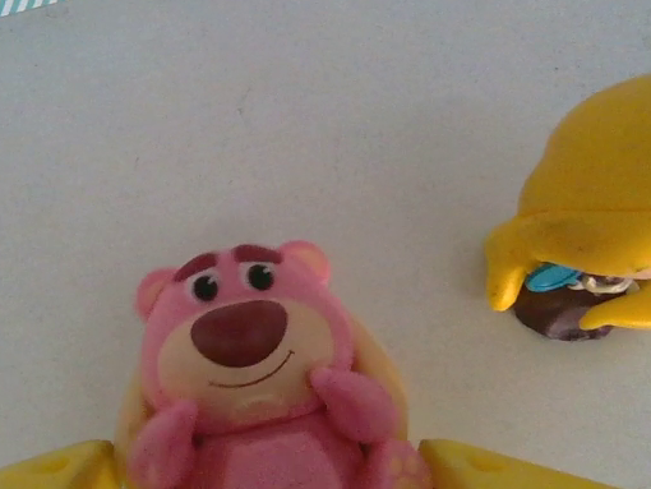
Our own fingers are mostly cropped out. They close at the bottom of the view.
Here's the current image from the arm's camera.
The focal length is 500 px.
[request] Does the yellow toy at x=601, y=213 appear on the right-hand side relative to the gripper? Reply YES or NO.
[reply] YES
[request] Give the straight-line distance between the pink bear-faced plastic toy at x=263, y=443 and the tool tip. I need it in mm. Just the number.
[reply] 24
